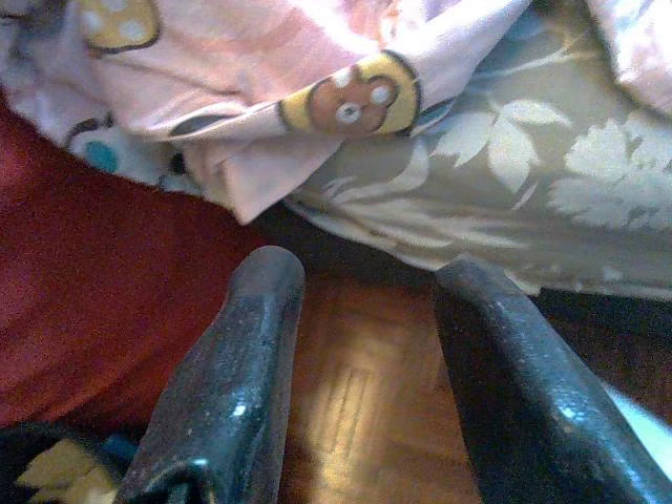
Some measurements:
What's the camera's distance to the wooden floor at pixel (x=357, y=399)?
0.627 meters
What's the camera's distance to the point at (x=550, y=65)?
0.250 meters
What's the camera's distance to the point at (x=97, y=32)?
0.262 meters
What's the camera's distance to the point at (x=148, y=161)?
0.339 meters
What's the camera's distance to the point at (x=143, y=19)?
0.254 meters
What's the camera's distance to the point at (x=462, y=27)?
0.222 meters
